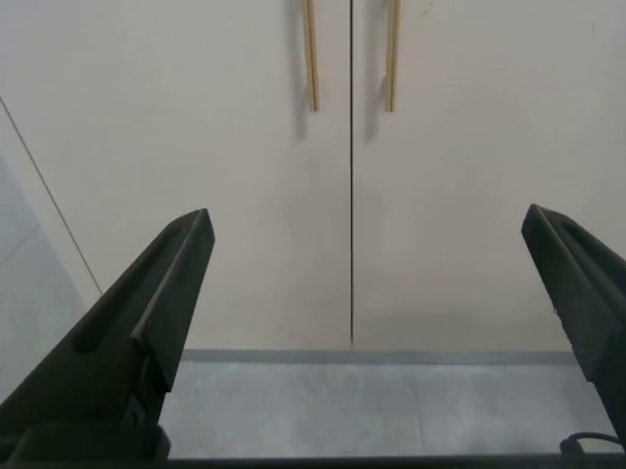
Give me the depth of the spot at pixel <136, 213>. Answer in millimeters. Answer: 595 mm
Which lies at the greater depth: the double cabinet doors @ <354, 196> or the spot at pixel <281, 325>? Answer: the spot at pixel <281, 325>
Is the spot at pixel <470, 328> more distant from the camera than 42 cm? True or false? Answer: true
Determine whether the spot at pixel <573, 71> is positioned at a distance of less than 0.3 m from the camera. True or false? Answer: false
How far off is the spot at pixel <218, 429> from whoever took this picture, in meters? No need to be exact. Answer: 0.76 m
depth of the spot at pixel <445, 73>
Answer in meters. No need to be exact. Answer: 0.45 m
